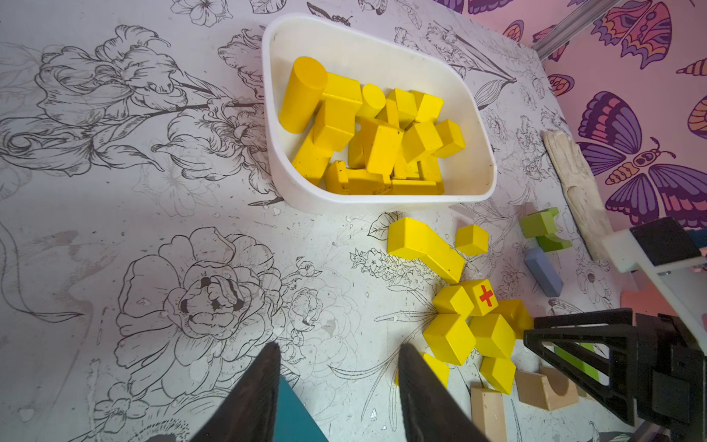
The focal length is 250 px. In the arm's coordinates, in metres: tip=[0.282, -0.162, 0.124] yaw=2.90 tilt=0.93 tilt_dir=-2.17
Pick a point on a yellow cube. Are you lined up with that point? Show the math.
Yellow cube: pixel (447, 335)
Where the gripper would land if lowered vertically: (277, 340)
Error right in the picture ~ 0.146 m
Error up in the picture ~ 0.001 m
Picture right, in the arm's axes = (cos(yaw), sin(yaw)) = (cos(2.90), sin(2.90)) = (-0.971, 0.239)
Picture up, in the arm's axes = (-sin(yaw), cos(yaw)) = (-0.239, -0.971)
Move = error right * picture right + error up * picture up = 0.146 * (-0.971, 0.239) + 0.001 * (-0.239, -0.971) = (-0.142, 0.034) m
New position = tip + move = (0.282, -0.162) + (-0.142, 0.034) = (0.140, -0.128) m
Distance to move = sqrt((-0.142)**2 + 0.034**2) = 0.146 m
Lined up (within 0.02 m)? 0.146 >= 0.02, so no
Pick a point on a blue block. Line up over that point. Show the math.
Blue block: pixel (538, 263)
Where the gripper would land if lowered vertically: (277, 340)
Error right in the picture ~ 0.344 m
Error up in the picture ~ 0.082 m
Picture right, in the arm's axes = (cos(yaw), sin(yaw)) = (cos(2.90), sin(2.90)) = (-0.971, 0.239)
Picture up, in the arm's axes = (-sin(yaw), cos(yaw)) = (-0.239, -0.971)
Move = error right * picture right + error up * picture up = 0.344 * (-0.971, 0.239) + 0.082 * (-0.239, -0.971) = (-0.354, 0.003) m
New position = tip + move = (0.282, -0.162) + (-0.354, 0.003) = (-0.072, -0.159) m
Distance to move = sqrt((-0.354)**2 + 0.003**2) = 0.354 m
Lined up to begin with (within 0.02 m)? 0.354 >= 0.02, so no
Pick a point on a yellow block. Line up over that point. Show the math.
Yellow block: pixel (308, 76)
Where the gripper would land if lowered vertically: (277, 340)
Error right in the picture ~ -0.008 m (as if seen from straight overhead; perspective puts the point's pixel right of the landing spot)
Error up in the picture ~ 0.183 m
Picture right, in the arm's axes = (cos(yaw), sin(yaw)) = (cos(2.90), sin(2.90)) = (-0.971, 0.239)
Picture up, in the arm's axes = (-sin(yaw), cos(yaw)) = (-0.239, -0.971)
Move = error right * picture right + error up * picture up = -0.008 * (-0.971, 0.239) + 0.183 * (-0.239, -0.971) = (-0.036, -0.180) m
New position = tip + move = (0.282, -0.162) + (-0.036, -0.180) = (0.246, -0.342) m
Distance to move = sqrt((-0.036)**2 + (-0.180)**2) = 0.184 m
Lined up to begin with (within 0.02 m)? 0.184 >= 0.02, so no
